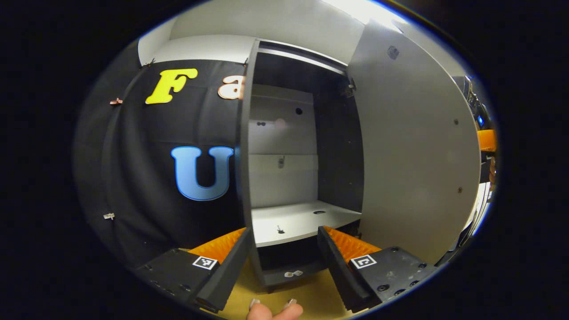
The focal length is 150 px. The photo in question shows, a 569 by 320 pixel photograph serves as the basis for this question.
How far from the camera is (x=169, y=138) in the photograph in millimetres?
532

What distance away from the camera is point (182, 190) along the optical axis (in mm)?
553

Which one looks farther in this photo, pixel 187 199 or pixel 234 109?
pixel 234 109

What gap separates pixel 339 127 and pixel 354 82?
0.220 m

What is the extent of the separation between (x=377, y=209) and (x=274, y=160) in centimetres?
44.7

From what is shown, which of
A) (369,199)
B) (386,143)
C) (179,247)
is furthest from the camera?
(179,247)

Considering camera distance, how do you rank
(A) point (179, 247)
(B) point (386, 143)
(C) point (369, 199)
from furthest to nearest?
(A) point (179, 247), (C) point (369, 199), (B) point (386, 143)

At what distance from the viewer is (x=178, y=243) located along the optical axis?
0.505m

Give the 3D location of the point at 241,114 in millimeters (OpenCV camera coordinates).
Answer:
(-82, -107, 257)

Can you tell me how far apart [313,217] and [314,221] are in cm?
4.1

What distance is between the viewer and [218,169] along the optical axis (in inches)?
25.16

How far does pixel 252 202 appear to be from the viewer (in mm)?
561

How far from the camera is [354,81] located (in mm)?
396

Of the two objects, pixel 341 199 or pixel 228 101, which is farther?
pixel 228 101

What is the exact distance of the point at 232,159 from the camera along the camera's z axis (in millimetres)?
669

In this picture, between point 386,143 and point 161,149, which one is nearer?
point 386,143

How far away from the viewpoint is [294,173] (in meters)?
0.623

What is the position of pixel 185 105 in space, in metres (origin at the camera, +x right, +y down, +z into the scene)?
(-0.534, -0.348, 0.579)

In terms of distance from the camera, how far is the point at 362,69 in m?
0.345

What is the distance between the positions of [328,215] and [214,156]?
0.580 meters

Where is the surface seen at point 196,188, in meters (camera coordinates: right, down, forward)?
(-0.421, 0.144, 0.584)

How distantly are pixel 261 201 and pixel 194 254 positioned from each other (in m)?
0.518

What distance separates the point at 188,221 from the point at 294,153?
66.4 centimetres
